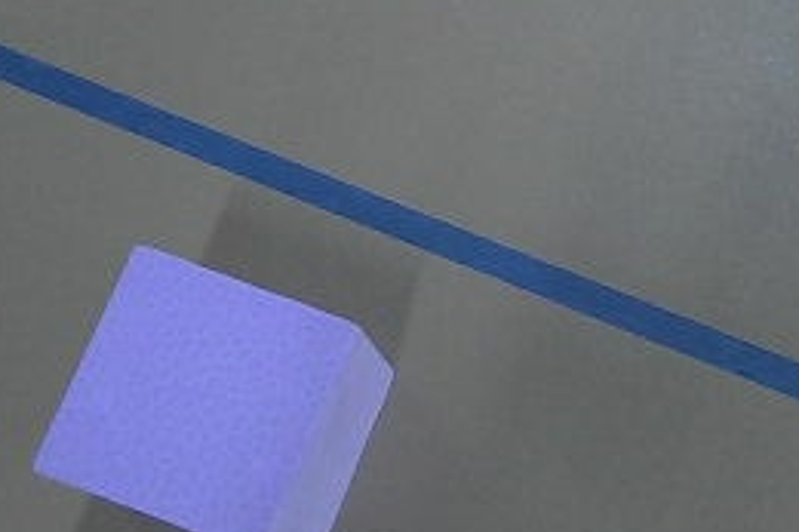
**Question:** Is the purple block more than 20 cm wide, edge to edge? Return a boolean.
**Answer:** False

